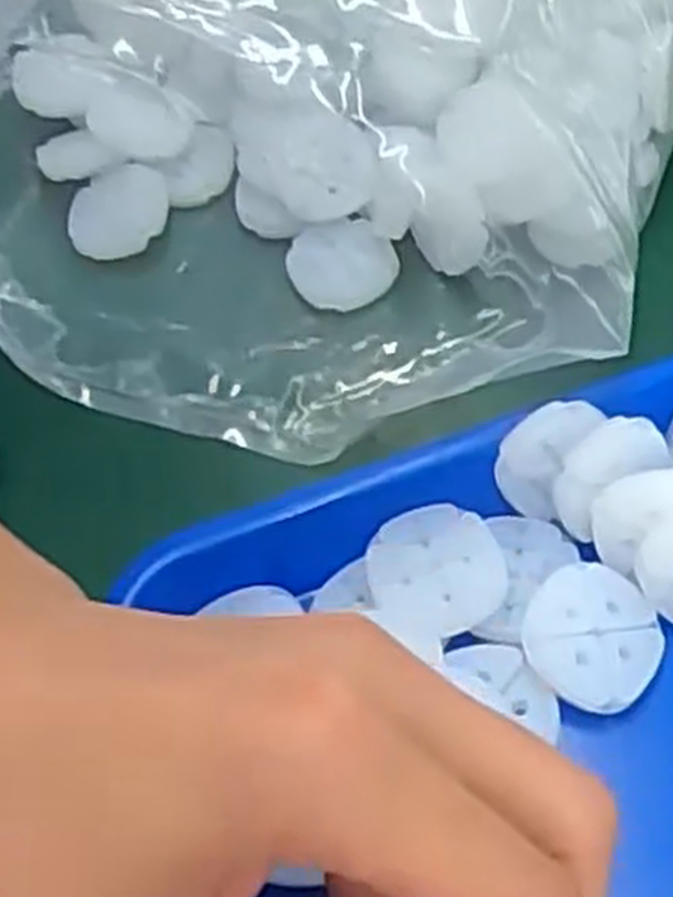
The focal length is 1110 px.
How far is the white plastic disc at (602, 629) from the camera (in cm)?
28.2
